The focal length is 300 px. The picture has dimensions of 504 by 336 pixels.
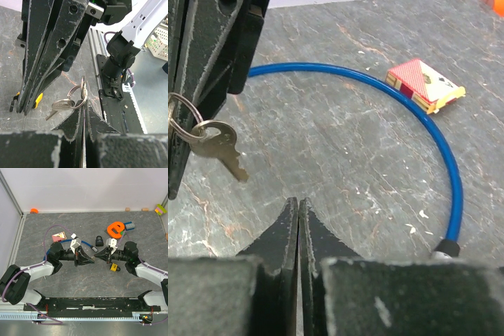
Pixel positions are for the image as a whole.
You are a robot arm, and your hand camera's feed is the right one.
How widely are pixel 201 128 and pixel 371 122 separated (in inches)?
13.52

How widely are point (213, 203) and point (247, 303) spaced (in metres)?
0.327

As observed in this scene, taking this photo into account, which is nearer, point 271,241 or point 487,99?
point 271,241

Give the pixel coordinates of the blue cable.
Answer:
(434, 133)

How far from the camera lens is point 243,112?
0.420 meters

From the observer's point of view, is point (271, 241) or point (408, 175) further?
point (408, 175)

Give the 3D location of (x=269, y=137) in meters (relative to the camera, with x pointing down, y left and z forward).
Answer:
(-0.041, 0.089, 0.398)

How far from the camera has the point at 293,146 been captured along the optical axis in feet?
1.287

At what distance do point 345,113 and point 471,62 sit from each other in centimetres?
26.1

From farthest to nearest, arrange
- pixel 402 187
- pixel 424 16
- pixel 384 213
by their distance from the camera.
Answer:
pixel 424 16 → pixel 402 187 → pixel 384 213

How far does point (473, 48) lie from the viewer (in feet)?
1.866

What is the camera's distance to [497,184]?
0.390 meters

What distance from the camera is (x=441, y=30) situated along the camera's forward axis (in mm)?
598

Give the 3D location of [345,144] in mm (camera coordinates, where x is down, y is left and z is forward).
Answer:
(-32, -12, 404)

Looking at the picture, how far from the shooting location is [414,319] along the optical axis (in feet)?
0.103

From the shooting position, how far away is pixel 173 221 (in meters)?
0.313

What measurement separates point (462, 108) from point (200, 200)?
0.388 metres

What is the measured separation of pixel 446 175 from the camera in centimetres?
39.1
